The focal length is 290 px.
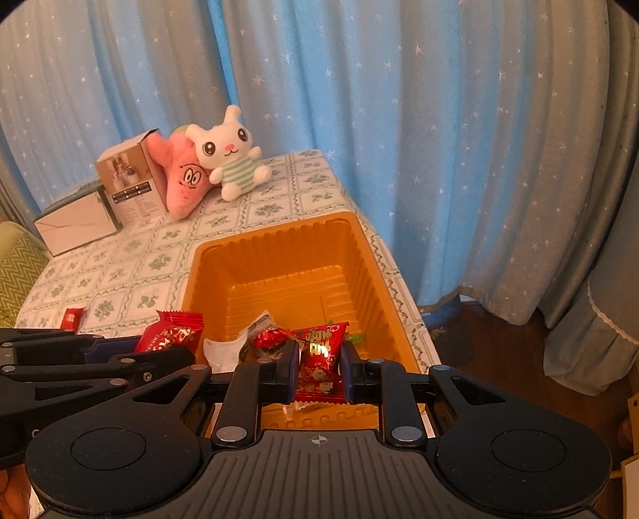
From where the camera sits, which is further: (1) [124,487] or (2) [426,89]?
(2) [426,89]

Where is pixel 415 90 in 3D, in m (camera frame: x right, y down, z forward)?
(0.247, -0.469, 0.622)

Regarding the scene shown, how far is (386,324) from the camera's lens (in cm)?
25.3

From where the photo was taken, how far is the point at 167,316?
170mm

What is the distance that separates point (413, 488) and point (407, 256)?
40.20 inches

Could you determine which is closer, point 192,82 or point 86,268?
point 86,268

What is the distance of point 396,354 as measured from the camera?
0.232 meters

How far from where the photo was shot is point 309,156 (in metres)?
0.716

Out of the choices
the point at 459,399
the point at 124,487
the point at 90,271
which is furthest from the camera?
the point at 90,271

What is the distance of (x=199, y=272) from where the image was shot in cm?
34.9

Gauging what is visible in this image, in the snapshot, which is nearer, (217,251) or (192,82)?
(217,251)

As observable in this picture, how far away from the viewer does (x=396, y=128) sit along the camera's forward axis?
2.394 ft

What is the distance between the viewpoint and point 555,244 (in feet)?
2.533

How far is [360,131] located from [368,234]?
46.3 centimetres

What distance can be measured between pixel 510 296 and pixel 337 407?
107.3 cm

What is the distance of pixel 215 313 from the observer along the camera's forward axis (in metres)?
0.346

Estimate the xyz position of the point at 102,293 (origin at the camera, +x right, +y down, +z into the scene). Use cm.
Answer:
(-39.6, 3.1, 44.5)

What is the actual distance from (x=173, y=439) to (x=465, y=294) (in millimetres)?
1313

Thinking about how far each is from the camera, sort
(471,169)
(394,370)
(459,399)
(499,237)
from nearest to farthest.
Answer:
(459,399)
(394,370)
(471,169)
(499,237)

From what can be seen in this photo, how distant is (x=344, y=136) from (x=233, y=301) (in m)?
0.596

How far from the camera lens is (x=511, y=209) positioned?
0.840 m

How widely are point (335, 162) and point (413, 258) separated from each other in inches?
17.03

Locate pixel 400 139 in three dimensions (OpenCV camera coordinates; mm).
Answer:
(229, -380, 746)
